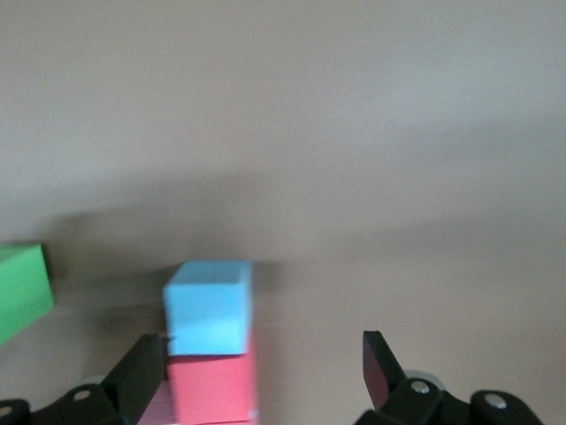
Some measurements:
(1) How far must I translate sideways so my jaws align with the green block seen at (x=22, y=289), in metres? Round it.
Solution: left 0.21
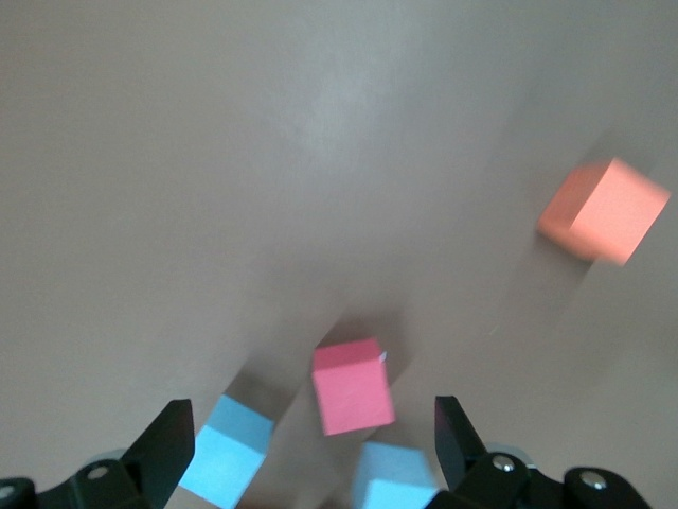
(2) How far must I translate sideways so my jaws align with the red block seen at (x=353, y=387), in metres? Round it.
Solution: right 0.02
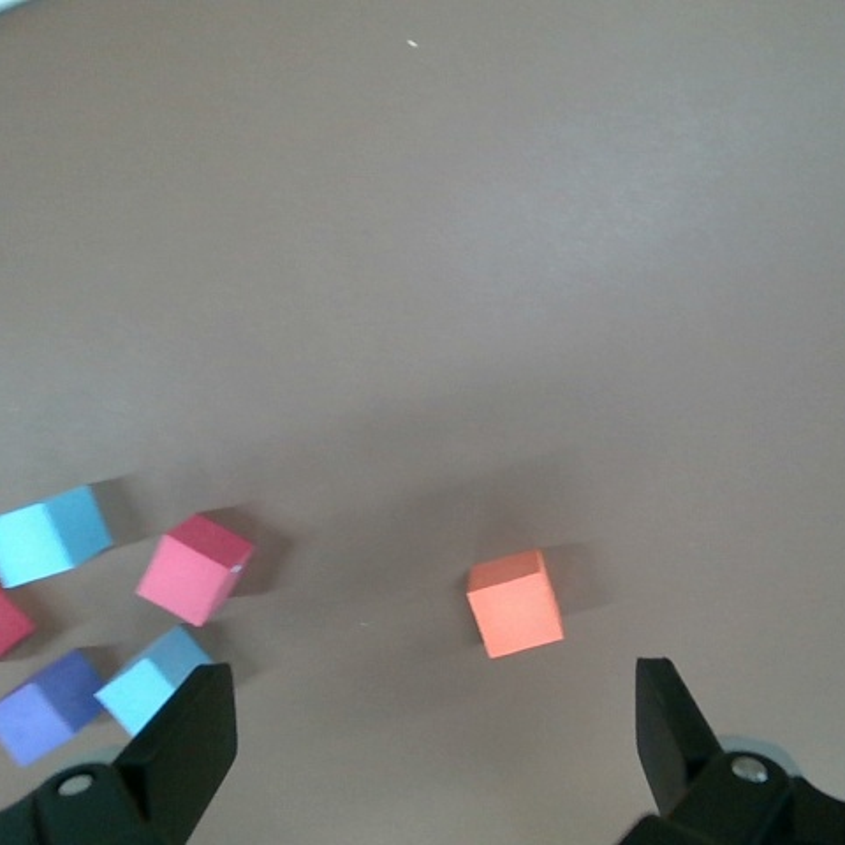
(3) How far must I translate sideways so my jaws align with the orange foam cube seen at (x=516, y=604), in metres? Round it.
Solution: right 0.04
